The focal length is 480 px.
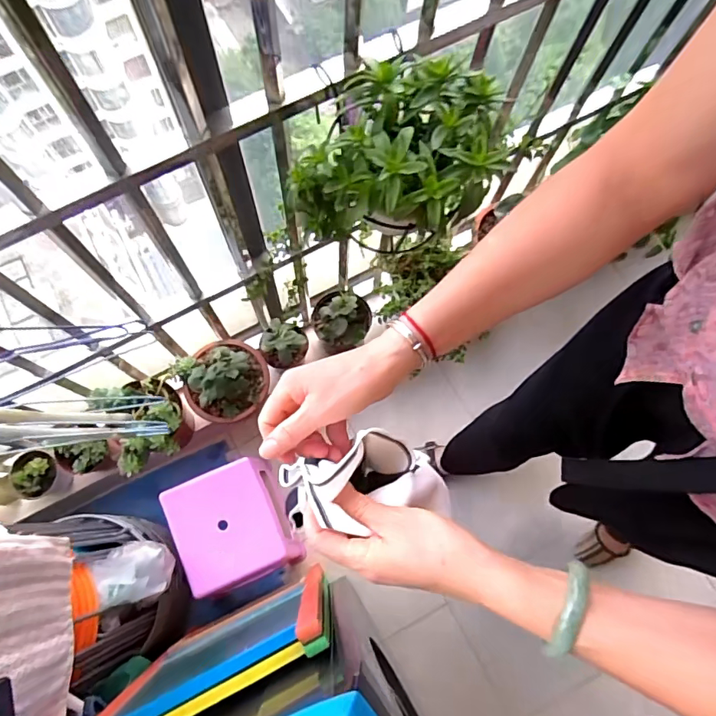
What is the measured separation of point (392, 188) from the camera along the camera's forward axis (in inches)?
21.80

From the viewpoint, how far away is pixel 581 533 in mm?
1176

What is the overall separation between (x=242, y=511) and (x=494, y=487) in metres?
0.615

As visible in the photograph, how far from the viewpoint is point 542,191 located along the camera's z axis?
37.7cm

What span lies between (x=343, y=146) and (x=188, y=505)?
30.34 inches

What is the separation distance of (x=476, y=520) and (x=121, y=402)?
896mm

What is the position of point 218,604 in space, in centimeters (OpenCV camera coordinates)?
(-33.3, 59.0, 107.2)

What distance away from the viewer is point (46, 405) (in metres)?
0.889

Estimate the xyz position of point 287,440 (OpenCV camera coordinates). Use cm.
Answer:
(-5.6, 6.6, 36.9)

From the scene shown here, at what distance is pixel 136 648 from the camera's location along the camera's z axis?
34.18 inches

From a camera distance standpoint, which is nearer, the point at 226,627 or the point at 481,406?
the point at 226,627

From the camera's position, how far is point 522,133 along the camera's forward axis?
1005mm

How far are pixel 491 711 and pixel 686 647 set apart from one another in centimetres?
105.2

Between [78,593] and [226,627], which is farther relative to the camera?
[226,627]

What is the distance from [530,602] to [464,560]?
46 millimetres

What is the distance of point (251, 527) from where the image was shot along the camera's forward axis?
3.222 feet

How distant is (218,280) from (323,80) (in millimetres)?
671

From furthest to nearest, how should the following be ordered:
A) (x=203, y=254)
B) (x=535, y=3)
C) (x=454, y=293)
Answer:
(x=203, y=254) → (x=535, y=3) → (x=454, y=293)

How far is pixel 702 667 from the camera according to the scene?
27.0cm

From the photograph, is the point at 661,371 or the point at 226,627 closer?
the point at 661,371

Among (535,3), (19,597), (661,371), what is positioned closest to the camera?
(661,371)

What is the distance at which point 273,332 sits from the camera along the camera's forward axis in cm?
105.9

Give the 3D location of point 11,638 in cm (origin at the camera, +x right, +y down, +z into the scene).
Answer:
(-39.0, 31.6, 48.4)
